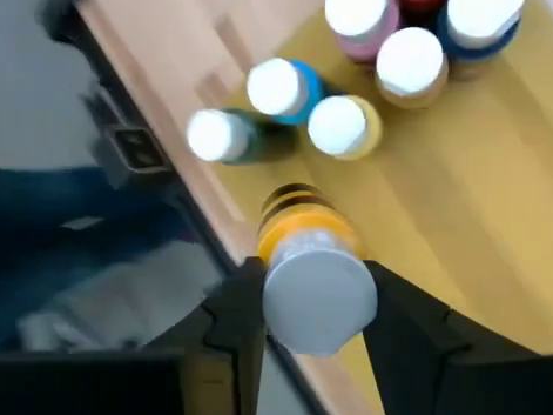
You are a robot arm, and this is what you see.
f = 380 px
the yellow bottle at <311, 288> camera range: 0.085m
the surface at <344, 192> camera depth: 0.280m
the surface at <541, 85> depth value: 0.224m
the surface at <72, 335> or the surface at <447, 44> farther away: the surface at <72, 335>
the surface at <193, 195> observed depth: 0.332m
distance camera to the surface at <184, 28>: 0.309m
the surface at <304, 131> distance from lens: 0.283m
